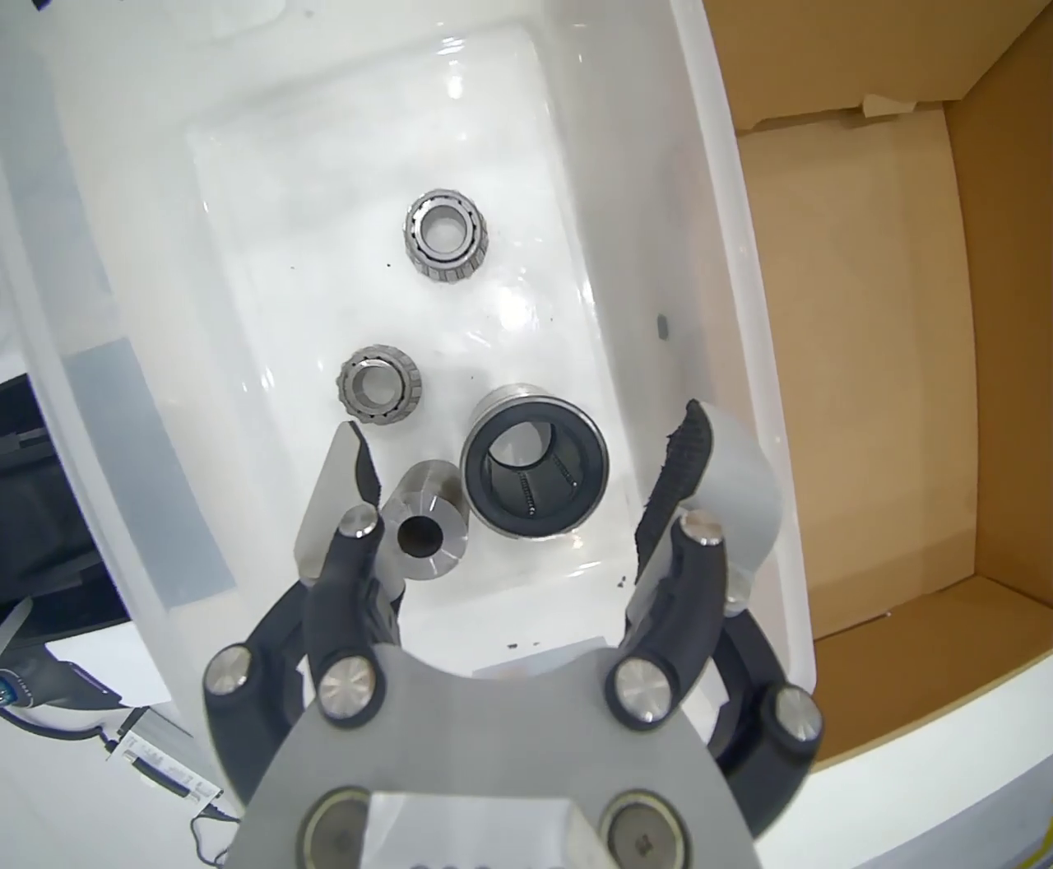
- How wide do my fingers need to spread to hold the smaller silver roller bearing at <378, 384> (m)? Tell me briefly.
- I'd put it at 0.037 metres.
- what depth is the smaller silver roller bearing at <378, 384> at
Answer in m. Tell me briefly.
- 0.184 metres or so.
